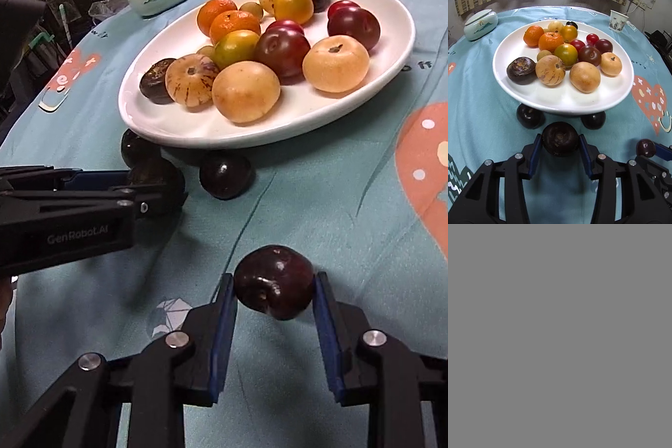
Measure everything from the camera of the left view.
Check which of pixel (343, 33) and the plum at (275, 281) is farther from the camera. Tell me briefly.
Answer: Of pixel (343, 33) and the plum at (275, 281), the more distant from the viewpoint is pixel (343, 33).
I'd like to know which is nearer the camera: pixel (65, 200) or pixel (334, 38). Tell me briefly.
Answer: Weighing pixel (65, 200) against pixel (334, 38) for camera distance, the nearer is pixel (65, 200).
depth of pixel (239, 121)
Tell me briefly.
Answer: From the viewpoint of this photo, pixel (239, 121) is 191 mm away.
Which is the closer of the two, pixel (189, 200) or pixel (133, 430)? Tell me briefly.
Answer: Comparing pixel (189, 200) with pixel (133, 430), the nearer to the camera is pixel (133, 430).
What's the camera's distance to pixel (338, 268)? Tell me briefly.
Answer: In camera coordinates, pixel (338, 268) has a depth of 141 mm.
